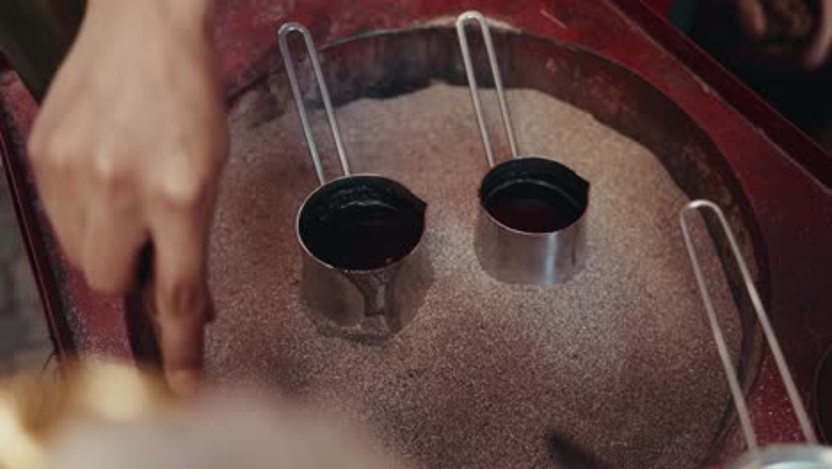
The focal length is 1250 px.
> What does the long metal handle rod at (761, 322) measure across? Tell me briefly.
1.1 in, roughly.
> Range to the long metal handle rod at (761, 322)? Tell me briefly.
25.0 in from the camera.
